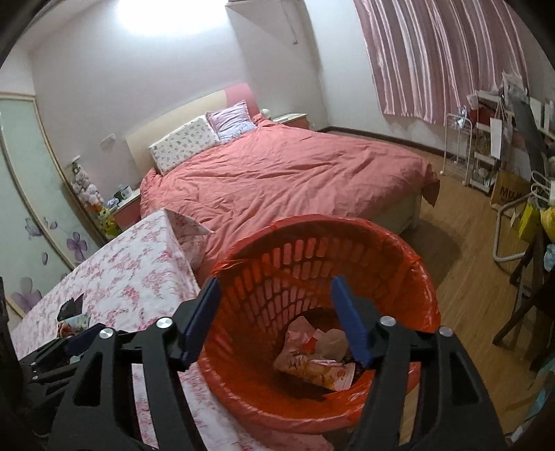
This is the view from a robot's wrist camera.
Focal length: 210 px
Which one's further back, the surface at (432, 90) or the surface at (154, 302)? surface at (432, 90)
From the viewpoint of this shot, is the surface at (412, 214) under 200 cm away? yep
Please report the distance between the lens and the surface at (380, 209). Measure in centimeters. 73.9
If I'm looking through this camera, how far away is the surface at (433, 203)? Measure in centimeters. 97.5
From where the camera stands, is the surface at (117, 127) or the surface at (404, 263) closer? surface at (404, 263)
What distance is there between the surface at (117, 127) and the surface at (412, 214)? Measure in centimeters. 266.4
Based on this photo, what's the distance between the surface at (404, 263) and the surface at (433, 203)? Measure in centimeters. 107.7
